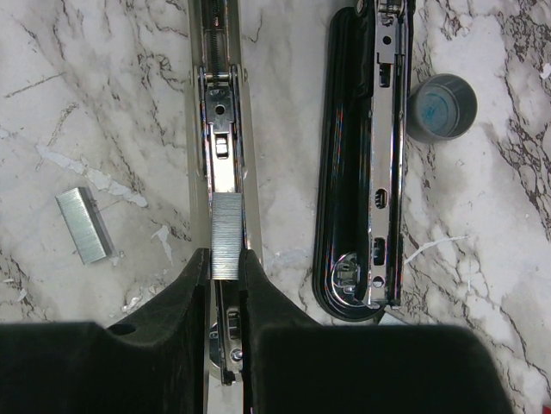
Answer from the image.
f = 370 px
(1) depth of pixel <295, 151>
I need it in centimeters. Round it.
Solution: around 19 centimetres
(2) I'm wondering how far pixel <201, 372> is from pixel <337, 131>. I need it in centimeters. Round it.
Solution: around 13 centimetres
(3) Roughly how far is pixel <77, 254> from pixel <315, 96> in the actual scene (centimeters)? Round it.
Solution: around 15 centimetres
